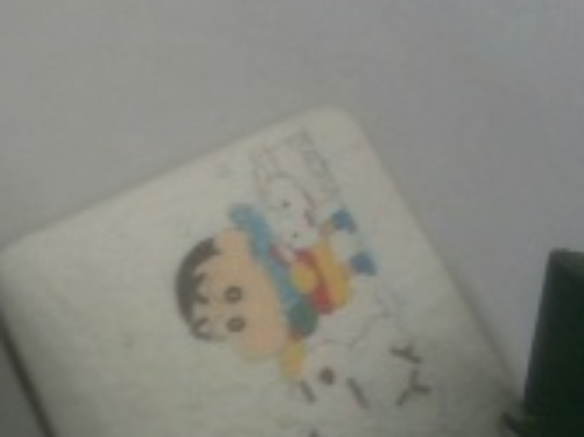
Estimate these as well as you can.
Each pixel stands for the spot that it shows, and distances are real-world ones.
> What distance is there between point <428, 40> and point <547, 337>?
2.3in
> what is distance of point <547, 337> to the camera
3.6in
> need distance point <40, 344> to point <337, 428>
1.7in
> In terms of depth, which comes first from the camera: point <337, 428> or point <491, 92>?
Point <337, 428>
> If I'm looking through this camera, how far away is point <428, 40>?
5.1in
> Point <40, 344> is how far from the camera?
4.0in
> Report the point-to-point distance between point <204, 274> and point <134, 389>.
0.7in
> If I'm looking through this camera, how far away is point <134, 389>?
4.0in
